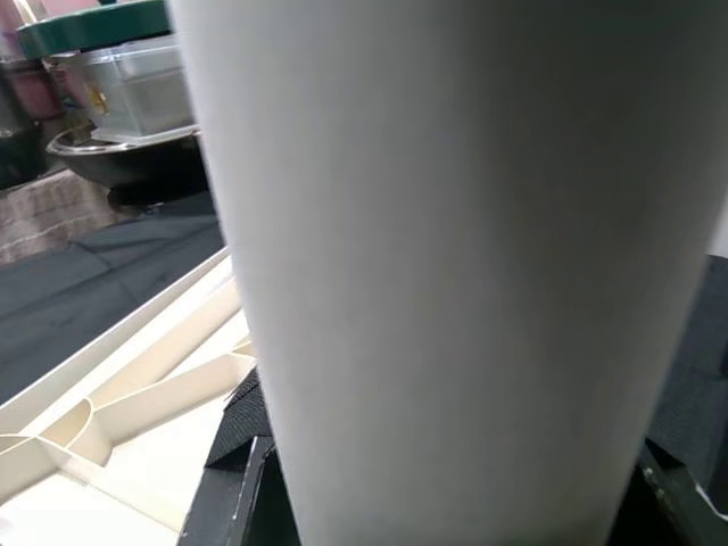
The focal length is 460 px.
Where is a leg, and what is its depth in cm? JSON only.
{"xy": [456, 262], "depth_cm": 4.2}
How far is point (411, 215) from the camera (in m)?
0.04
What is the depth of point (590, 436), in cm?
5.3
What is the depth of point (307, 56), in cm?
3.7
